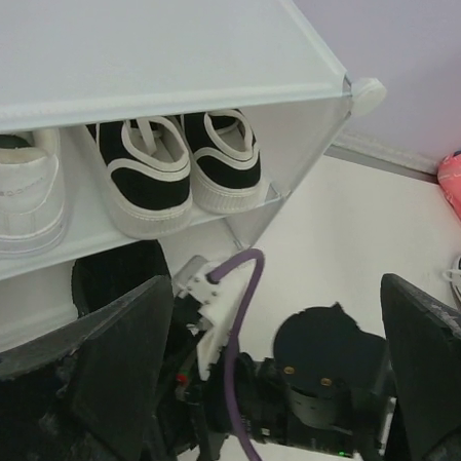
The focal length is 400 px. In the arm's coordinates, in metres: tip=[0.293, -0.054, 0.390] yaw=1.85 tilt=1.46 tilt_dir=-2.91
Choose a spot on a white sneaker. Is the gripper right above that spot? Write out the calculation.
White sneaker: at (8, 174)
Where the gripper would land: (180, 372)
Error right in the picture ~ -0.131 m
Error up in the picture ~ 0.103 m
Picture right, in the arm's axes = (cos(yaw), sin(yaw)) = (cos(1.85), sin(1.85)) = (-0.276, 0.961)
Picture up, in the arm's axes = (-sin(yaw), cos(yaw)) = (-0.961, -0.276)
Move = error right * picture right + error up * picture up = -0.131 * (-0.276, 0.961) + 0.103 * (-0.961, -0.276) = (-0.063, -0.154) m
Target = tip + move = (0.293, -0.054) + (-0.063, -0.154) = (0.230, -0.208) m
Distance to move = sqrt((-0.063)**2 + (-0.154)**2) = 0.166 m
Lined up (within 0.02 m)? 0.166 >= 0.02, so no
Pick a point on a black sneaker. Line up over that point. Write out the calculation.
Black sneaker: at (220, 140)
Where the gripper would land: (180, 372)
Error right in the picture ~ 0.008 m
Error up in the picture ~ 0.210 m
Picture right, in the arm's axes = (cos(yaw), sin(yaw)) = (cos(1.85), sin(1.85)) = (-0.276, 0.961)
Picture up, in the arm's axes = (-sin(yaw), cos(yaw)) = (-0.961, -0.276)
Move = error right * picture right + error up * picture up = 0.008 * (-0.276, 0.961) + 0.210 * (-0.961, -0.276) = (-0.204, -0.050) m
Target = tip + move = (0.293, -0.054) + (-0.204, -0.050) = (0.089, -0.104) m
Distance to move = sqrt((-0.204)**2 + (-0.050)**2) = 0.210 m
Lined up before moving (within 0.02 m)? 0.210 >= 0.02, so no
